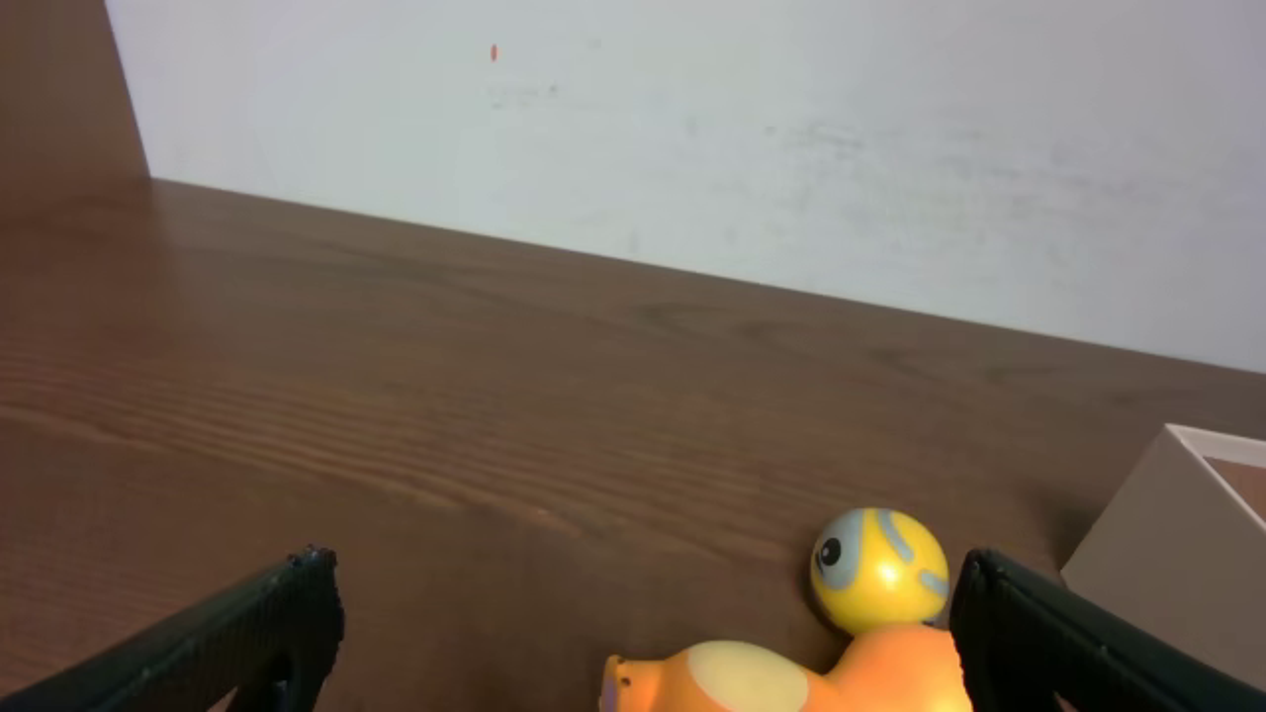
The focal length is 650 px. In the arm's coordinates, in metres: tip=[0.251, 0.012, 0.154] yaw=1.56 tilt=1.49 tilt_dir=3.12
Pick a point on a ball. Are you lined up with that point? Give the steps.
Ball: pixel (877, 562)
Where the gripper would land if lowered vertically: below the image
Gap right in the image ≈ 0.117 m
Gap up in the image ≈ 0.119 m
Image right, in the arm's axes = (cos(yaw), sin(yaw)) = (cos(1.56), sin(1.56)) = (0.011, 1.000)
Image up, in the arm's axes = (-sin(yaw), cos(yaw)) = (-1.000, 0.011)
Move = gap right × image right + gap up × image up = 0.117 × (0.011, 1.000) + 0.119 × (-1.000, 0.011) = (-0.118, 0.118) m
Goal = tip + move = (0.251, 0.012) + (-0.118, 0.118) = (0.133, 0.130) m
Distance to move = √((-0.118)² + 0.118²) = 0.167 m
Lined up (within 0.02 m)? 0.167 ≥ 0.02, so no
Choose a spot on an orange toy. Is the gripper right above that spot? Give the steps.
Orange toy: pixel (899, 673)
Where the gripper would land if lowered vertically: below the image
Gap right in the image ≈ 0.105 m
Gap up in the image ≈ 0.065 m
Image right, in the arm's axes = (cos(yaw), sin(yaw)) = (cos(1.56), sin(1.56)) = (0.011, 1.000)
Image up, in the arm's axes = (-sin(yaw), cos(yaw)) = (-1.000, 0.011)
Move = gap right × image right + gap up × image up = 0.105 × (0.011, 1.000) + 0.065 × (-1.000, 0.011) = (-0.064, 0.106) m
Goal = tip + move = (0.251, 0.012) + (-0.064, 0.106) = (0.187, 0.118) m
Distance to move = √((-0.064)² + 0.106²) = 0.124 m
Lined up (within 0.02 m)? 0.124 ≥ 0.02, so no
